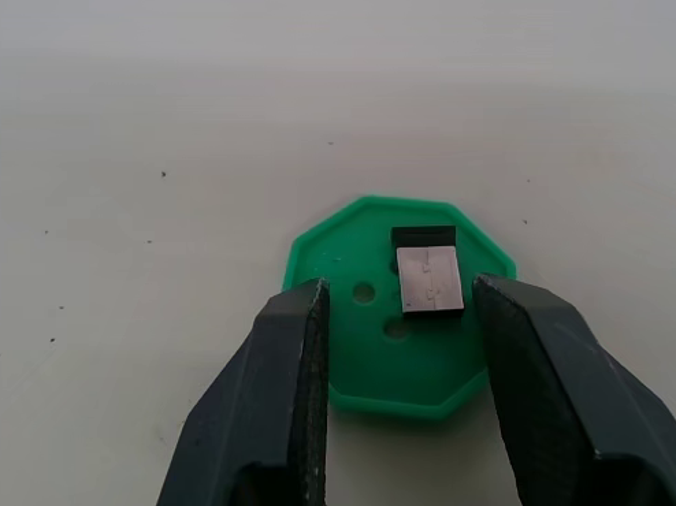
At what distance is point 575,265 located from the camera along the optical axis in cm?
10.9

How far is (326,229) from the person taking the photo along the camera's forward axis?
0.113 meters

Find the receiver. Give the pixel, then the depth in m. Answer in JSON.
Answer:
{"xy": [430, 279], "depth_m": 0.102}

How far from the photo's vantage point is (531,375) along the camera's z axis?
0.071 m

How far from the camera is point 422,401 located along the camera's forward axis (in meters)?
0.094

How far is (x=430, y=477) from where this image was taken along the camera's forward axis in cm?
8.7

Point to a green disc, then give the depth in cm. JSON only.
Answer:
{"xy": [393, 378], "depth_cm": 9.6}

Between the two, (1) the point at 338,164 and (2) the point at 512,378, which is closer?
(2) the point at 512,378

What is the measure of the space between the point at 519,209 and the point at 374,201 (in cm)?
3.2

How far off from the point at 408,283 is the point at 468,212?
0.026 m

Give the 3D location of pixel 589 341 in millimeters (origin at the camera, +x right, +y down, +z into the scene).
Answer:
(32, 11, 69)

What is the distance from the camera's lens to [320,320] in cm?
8.9

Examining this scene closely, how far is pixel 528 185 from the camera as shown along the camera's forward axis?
121mm

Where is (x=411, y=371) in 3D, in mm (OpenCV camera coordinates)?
(13, 21, 97)

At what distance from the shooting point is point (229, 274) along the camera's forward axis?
113 mm

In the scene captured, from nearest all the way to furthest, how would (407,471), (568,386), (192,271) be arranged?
(568,386) < (407,471) < (192,271)

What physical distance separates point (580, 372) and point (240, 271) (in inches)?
2.78

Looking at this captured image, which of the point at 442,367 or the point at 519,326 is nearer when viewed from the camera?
the point at 519,326
